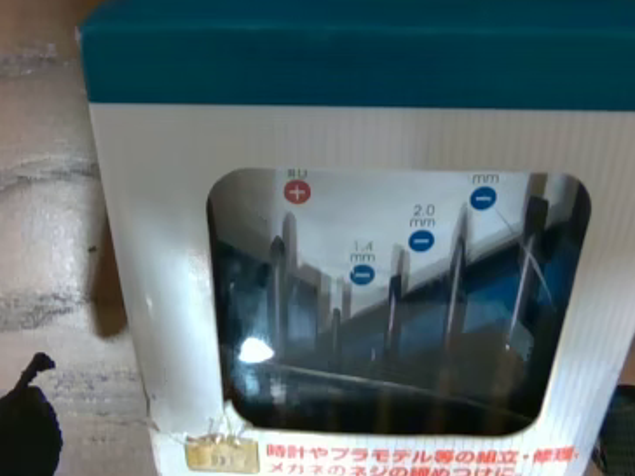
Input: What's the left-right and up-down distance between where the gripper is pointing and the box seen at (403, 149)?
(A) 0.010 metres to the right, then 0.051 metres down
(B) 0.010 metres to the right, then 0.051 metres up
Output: (B)
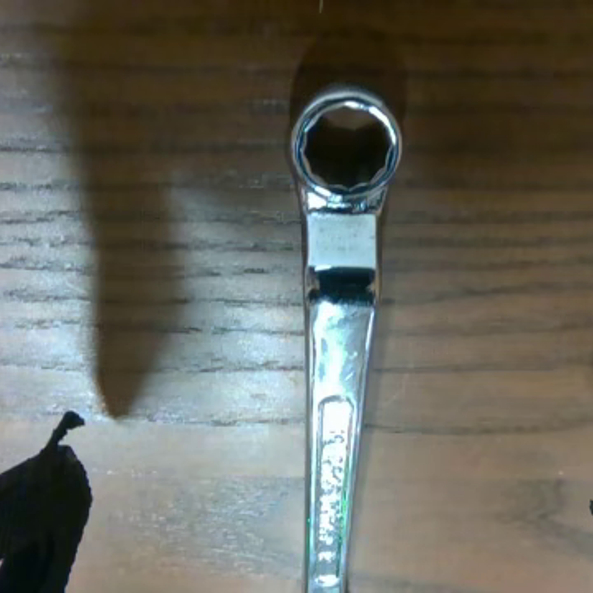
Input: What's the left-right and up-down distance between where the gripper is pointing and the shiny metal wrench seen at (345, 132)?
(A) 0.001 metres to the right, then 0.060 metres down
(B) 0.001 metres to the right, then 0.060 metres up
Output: (B)
